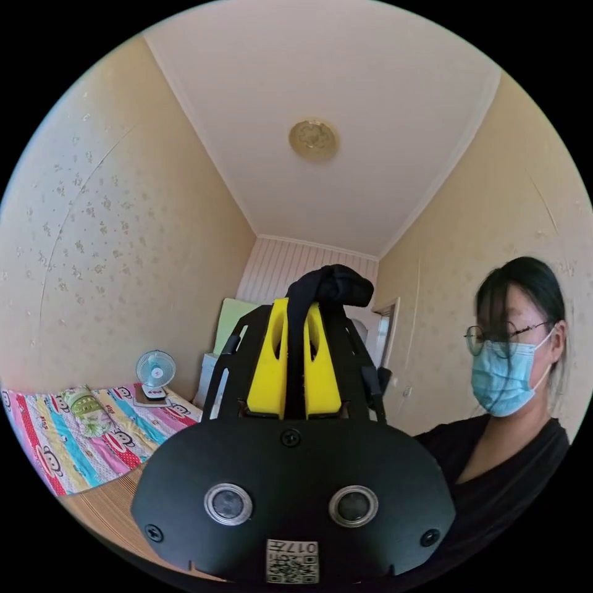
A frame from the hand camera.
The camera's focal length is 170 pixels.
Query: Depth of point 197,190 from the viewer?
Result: 181 cm
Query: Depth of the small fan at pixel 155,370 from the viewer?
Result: 137 cm
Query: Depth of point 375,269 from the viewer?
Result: 332 cm
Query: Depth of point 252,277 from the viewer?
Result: 354 cm
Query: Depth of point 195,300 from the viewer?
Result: 237 cm
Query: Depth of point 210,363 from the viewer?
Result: 280 cm
